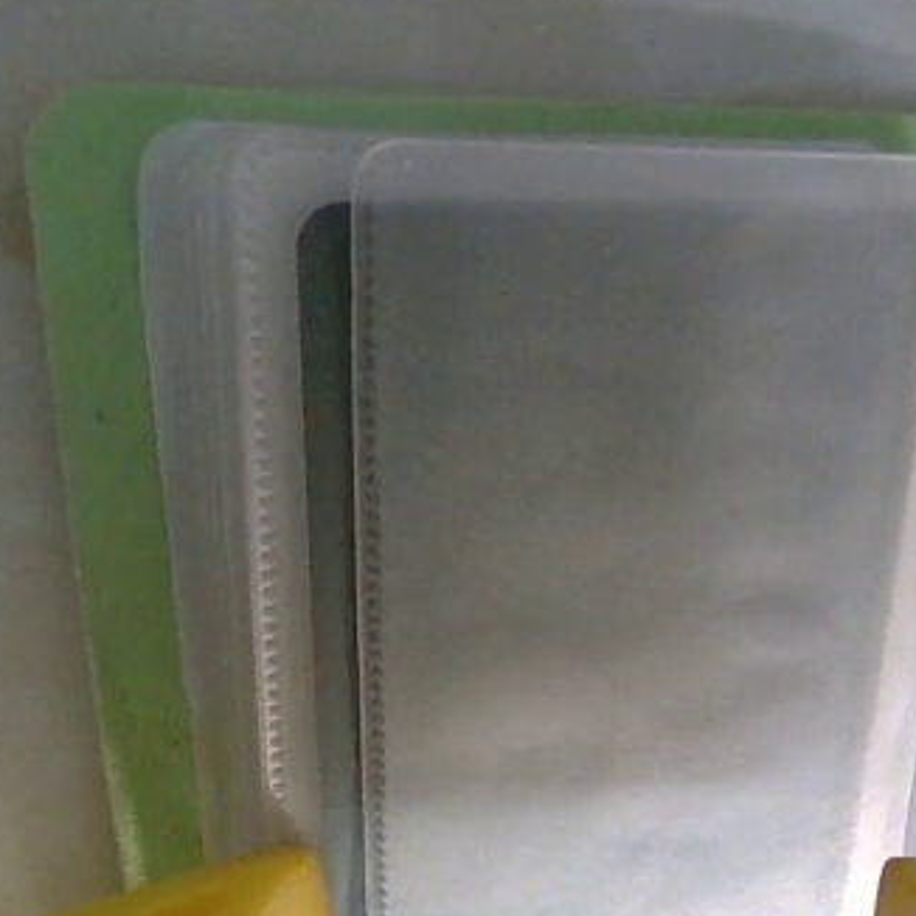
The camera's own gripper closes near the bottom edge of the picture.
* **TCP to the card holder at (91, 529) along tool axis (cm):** 0.6
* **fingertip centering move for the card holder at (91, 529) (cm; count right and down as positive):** -4.0, -3.3
